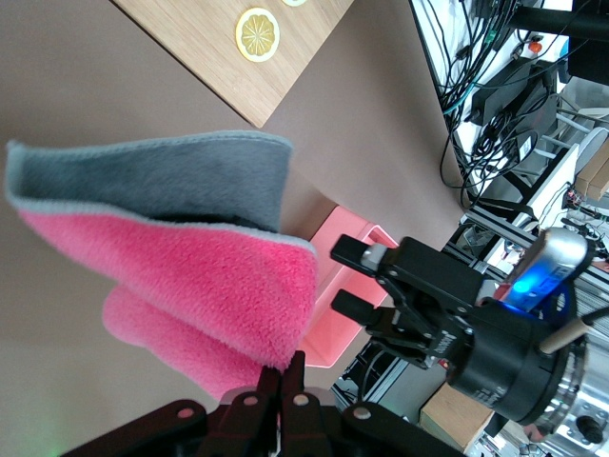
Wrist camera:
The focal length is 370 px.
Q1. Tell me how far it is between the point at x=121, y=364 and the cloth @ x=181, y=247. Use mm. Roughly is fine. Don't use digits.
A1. five hundred forty millimetres

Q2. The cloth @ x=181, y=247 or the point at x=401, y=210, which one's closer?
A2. the cloth @ x=181, y=247

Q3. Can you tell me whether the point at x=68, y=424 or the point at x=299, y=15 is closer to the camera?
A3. the point at x=299, y=15

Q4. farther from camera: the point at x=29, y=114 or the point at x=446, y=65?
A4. the point at x=446, y=65

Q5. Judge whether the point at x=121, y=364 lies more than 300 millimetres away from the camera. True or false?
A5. true

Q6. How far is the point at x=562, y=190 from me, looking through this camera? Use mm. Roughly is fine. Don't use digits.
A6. one thousand eight hundred twenty-five millimetres

